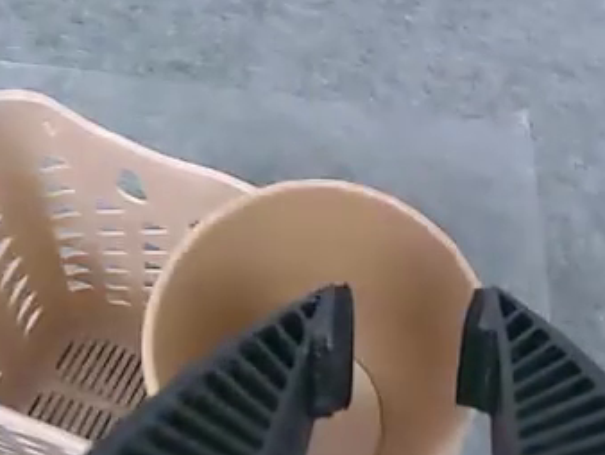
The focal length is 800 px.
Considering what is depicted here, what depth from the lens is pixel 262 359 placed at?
11.5 centimetres

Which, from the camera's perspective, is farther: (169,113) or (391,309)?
(169,113)

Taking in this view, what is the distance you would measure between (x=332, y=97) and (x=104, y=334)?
0.546ft

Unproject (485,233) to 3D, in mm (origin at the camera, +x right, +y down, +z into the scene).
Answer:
(93, 4, 406)

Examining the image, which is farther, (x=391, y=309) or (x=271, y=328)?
(x=391, y=309)

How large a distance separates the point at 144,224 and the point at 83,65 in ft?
0.599

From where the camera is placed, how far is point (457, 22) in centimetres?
46.5

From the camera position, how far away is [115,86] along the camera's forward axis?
1.356 ft

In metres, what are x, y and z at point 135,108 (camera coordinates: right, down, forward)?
(-0.081, -0.059, 0.410)

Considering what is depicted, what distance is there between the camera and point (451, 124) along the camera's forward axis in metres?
0.432

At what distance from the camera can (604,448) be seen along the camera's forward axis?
3.62 inches

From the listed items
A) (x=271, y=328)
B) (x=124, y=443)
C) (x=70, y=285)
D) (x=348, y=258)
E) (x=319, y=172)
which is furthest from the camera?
(x=319, y=172)

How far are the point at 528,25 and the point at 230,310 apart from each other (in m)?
0.332

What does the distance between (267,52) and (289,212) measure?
255 millimetres

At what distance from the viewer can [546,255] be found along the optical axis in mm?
406

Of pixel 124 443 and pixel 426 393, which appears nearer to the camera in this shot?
pixel 124 443

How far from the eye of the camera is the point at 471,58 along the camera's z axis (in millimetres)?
454

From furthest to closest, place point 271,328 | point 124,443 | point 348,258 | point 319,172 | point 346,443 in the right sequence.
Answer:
point 319,172 > point 346,443 > point 348,258 > point 271,328 > point 124,443

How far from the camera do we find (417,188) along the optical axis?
1.350ft

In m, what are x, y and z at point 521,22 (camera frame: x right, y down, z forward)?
(0.133, -0.125, 0.472)

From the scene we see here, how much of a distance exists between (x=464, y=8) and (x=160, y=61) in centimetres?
18.1

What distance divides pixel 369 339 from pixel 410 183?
0.186 meters

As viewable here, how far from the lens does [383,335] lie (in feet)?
0.758
